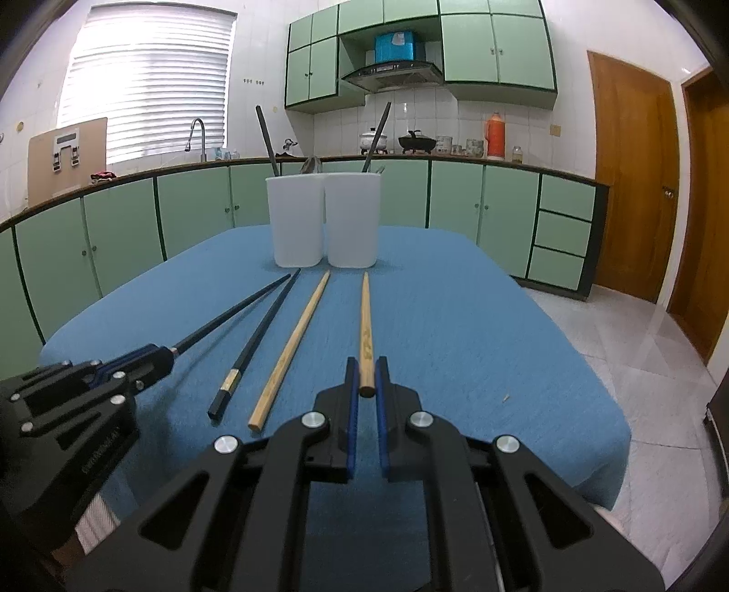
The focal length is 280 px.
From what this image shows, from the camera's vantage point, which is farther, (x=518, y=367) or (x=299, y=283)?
(x=299, y=283)

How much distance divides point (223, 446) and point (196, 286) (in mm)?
313

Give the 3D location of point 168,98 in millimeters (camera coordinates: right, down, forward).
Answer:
(-1428, -1445, 1230)

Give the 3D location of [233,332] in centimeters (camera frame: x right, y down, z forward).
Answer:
(-11.4, 2.9, 21.9)

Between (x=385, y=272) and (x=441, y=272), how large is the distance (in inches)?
2.94

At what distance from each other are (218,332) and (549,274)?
1.84 metres

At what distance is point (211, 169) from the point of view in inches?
51.83

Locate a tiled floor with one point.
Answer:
[638, 328]

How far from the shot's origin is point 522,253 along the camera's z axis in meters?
1.57

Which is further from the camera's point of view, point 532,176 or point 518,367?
point 532,176

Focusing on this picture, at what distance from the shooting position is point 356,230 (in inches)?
13.69

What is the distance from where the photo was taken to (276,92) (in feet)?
6.59

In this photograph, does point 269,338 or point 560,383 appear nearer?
point 560,383

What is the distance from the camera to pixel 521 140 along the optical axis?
5.506 ft

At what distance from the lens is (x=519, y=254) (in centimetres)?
158.0

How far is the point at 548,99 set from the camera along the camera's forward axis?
1.25m

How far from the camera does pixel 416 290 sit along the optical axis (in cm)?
30.3

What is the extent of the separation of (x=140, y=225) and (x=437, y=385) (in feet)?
5.11
